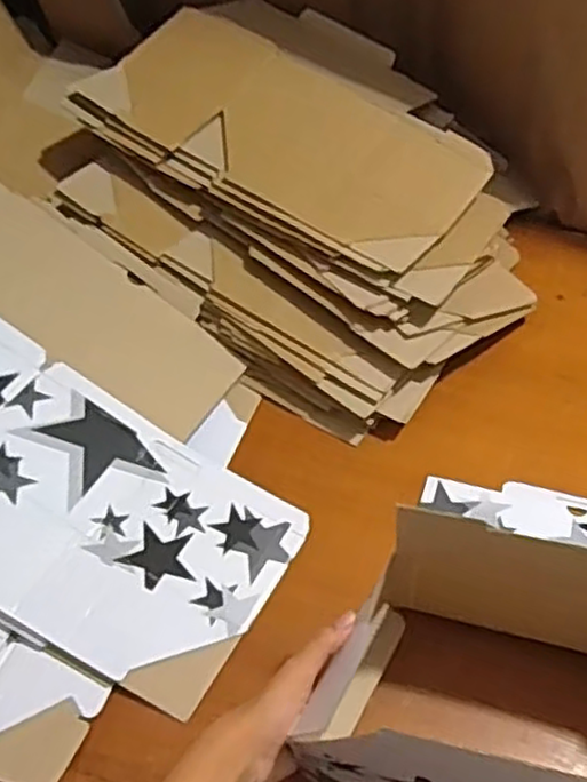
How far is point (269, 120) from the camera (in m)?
0.802
